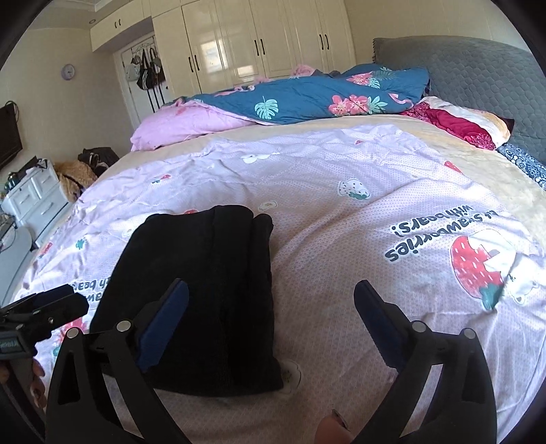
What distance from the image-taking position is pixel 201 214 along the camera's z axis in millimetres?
265

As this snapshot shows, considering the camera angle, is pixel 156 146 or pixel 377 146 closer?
pixel 377 146

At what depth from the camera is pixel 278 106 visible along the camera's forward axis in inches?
31.63

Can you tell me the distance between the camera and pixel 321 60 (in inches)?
76.50

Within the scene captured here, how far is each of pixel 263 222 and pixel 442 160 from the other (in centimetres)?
42.4

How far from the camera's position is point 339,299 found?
19.0 centimetres

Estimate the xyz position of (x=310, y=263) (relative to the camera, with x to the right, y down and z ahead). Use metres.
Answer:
(0.044, 0.044, 0.235)

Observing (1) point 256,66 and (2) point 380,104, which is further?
(1) point 256,66

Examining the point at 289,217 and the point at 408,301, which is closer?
the point at 408,301

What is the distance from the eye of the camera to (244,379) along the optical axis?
0.106 meters

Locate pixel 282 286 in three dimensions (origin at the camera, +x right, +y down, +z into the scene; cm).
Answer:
(1.1, 6.7, 21.7)

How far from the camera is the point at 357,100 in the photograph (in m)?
0.763

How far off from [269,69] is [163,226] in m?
2.529

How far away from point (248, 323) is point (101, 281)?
30.5cm

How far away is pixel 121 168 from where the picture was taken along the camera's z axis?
0.892m

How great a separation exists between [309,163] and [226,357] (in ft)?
1.295

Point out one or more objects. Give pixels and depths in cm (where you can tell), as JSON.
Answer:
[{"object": "red blanket", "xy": [454, 126]}, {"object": "blue floral duvet", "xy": [307, 95], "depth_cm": 76.9}, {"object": "white dresser", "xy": [30, 194]}]

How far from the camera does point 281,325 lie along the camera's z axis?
178 millimetres
